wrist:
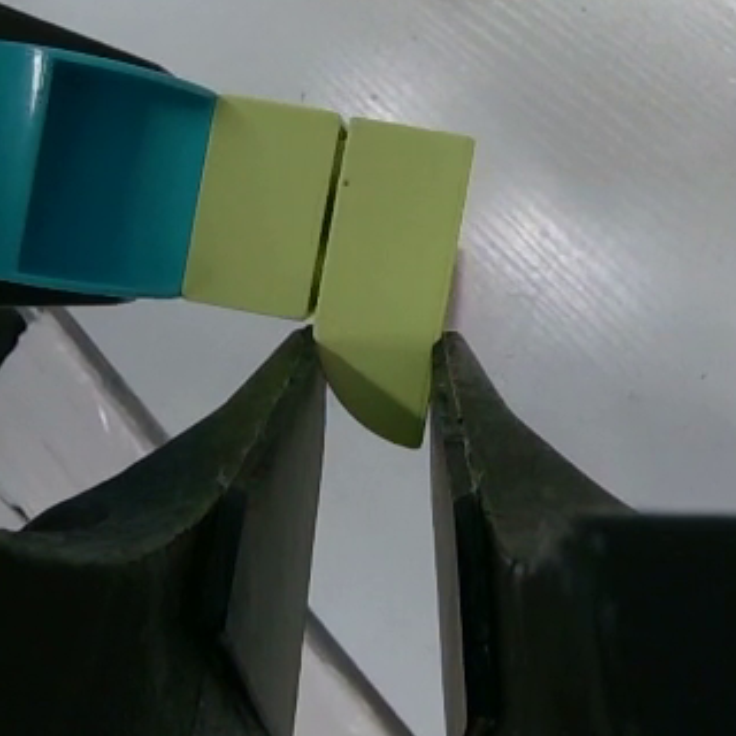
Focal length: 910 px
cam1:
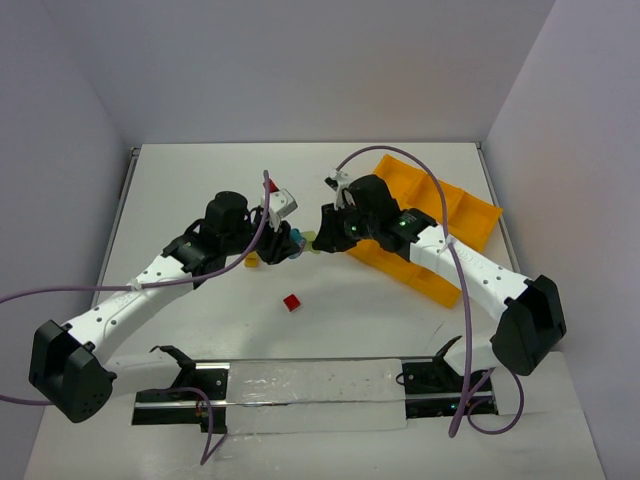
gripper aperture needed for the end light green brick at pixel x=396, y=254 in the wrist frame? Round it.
Roughly 2 cm.
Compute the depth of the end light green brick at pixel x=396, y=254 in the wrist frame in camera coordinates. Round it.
Roughly 13 cm.
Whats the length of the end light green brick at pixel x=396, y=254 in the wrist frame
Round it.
Roughly 4 cm.
